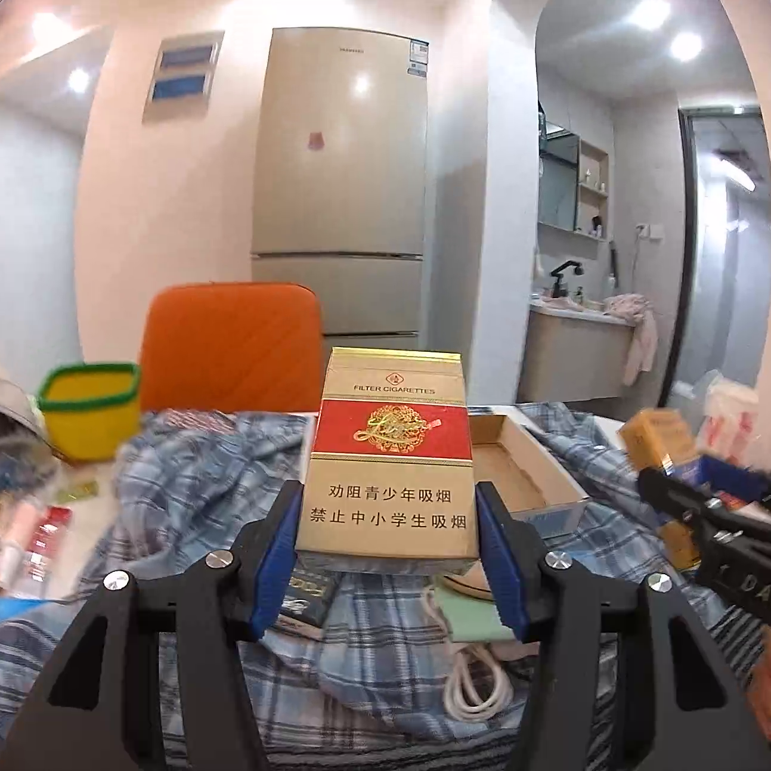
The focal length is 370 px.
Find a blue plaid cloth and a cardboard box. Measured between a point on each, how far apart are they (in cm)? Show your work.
Blue plaid cloth: pixel (344, 699), depth: about 14.0 cm
Cardboard box: pixel (391, 486), depth: about 11.3 cm
Gap across the image: about 13.1 cm
Depth gap = 14.0 - 11.3 = 2.7 cm
Distance = sqrt(gap across the image^2 + depth gap^2) = sqrt(13.1^2 + 2.7^2) = 13.4 cm
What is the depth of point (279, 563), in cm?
8.3
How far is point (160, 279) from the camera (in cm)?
130.6
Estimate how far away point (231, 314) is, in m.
0.574
